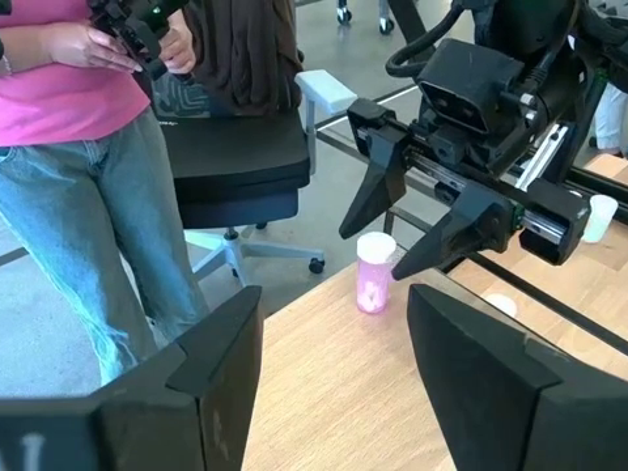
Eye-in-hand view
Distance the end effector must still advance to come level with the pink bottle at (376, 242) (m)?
0.174
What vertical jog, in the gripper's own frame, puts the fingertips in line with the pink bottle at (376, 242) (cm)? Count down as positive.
5.3
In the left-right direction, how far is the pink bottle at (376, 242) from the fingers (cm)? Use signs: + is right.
4.0
